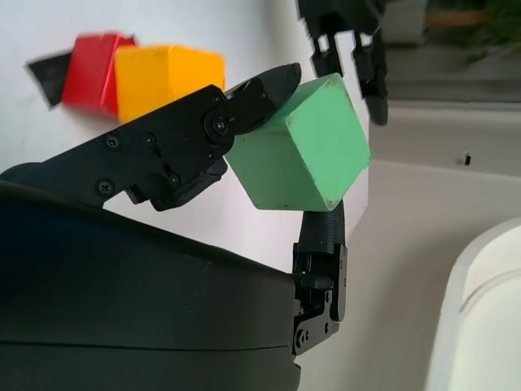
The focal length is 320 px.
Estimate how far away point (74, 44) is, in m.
0.220
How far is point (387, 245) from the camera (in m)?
1.213
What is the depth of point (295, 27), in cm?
45.0
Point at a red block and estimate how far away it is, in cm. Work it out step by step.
Pixel: (89, 90)
Edges: (88, 109), (107, 32)
Span in pixels = sqrt((107 - 88)**2 + (109 - 32)**2) = 79 px
True span ~ 5.0 cm
Depth = focal length * true span / span in pixels = 320 * 5.0 / 79 = 20.3 cm
